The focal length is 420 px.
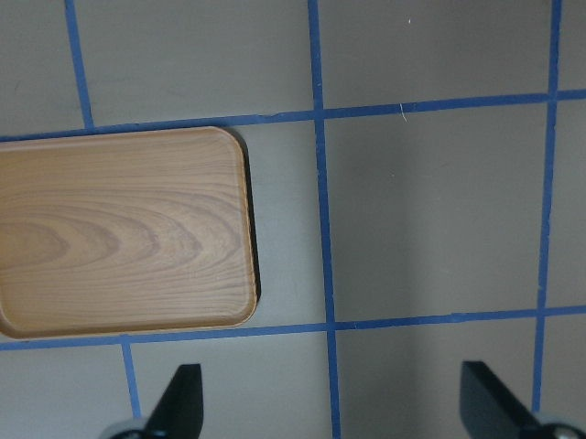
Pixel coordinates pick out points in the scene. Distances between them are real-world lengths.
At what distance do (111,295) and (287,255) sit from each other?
20.8 centimetres

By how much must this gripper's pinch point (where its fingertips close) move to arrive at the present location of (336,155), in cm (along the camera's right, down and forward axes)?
(3.0, -12.6, 29.1)

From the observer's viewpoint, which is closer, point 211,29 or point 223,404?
point 211,29

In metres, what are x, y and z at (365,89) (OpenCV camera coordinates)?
(0.071, -0.134, 0.437)

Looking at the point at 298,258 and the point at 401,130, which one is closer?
the point at 401,130

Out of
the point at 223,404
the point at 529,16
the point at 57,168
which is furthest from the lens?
the point at 223,404

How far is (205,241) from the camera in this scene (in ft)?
1.545

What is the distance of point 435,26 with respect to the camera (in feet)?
1.391

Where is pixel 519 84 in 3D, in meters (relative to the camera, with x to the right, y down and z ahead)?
(0.229, -0.138, 0.435)

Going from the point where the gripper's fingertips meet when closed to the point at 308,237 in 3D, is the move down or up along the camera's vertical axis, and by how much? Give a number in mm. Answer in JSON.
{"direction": "up", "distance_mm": 38}

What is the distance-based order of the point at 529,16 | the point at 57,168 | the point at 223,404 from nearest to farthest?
the point at 529,16
the point at 57,168
the point at 223,404

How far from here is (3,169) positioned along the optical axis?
17.95 inches

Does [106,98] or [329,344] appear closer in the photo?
[106,98]

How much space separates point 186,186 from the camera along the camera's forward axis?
18.05 inches

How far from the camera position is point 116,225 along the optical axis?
46.9cm

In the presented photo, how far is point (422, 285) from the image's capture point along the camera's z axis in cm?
48.1

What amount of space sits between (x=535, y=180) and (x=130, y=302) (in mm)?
470

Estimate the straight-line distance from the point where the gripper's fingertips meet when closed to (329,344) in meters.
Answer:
0.350

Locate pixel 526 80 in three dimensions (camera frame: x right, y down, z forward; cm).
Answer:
(23.5, -14.3, 43.4)

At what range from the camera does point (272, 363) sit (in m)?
0.504

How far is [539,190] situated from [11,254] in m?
0.589

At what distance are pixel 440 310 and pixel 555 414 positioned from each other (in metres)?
0.203

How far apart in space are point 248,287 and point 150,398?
0.190 m

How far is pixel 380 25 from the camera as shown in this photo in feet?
1.391

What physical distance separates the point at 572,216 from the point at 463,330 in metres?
0.174

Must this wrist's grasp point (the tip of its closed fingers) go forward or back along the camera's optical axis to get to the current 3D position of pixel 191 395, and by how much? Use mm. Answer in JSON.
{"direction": "back", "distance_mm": 28}

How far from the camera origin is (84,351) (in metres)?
0.502
